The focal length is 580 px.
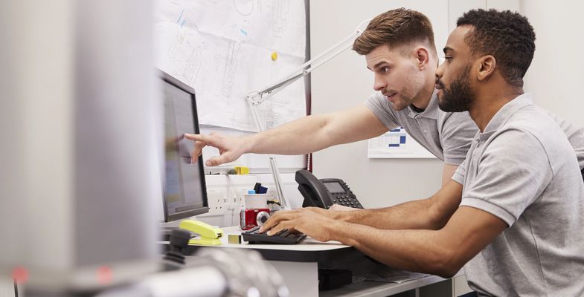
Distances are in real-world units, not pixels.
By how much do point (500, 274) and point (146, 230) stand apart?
4.08 feet

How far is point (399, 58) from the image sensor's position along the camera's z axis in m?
1.86

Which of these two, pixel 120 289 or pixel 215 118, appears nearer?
pixel 120 289

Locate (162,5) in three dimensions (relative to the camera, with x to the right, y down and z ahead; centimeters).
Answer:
(-42, -47, 191)

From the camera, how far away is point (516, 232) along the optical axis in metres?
1.31

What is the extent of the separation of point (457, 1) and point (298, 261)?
4.69 ft

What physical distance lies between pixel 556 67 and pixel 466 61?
37.3 inches

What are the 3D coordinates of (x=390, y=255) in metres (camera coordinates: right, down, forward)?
(0.22, 0.24, 1.31)

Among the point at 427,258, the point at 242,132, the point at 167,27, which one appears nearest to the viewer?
the point at 427,258

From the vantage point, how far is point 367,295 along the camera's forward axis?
1.38 m

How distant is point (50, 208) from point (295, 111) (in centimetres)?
236

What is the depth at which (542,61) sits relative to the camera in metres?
2.25

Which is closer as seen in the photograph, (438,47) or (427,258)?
(427,258)

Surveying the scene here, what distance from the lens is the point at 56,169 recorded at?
23 cm

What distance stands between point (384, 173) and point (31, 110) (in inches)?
85.2

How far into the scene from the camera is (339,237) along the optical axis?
1373 mm

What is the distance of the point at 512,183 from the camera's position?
1.20 m

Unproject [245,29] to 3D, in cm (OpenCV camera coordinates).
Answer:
(-18, -47, 230)

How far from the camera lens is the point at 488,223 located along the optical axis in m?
1.20

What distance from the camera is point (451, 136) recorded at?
5.86 ft

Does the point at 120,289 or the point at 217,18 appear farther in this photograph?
the point at 217,18

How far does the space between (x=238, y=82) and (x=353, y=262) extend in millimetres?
944

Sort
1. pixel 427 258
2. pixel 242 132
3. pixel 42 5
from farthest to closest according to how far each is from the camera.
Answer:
pixel 242 132 > pixel 427 258 > pixel 42 5
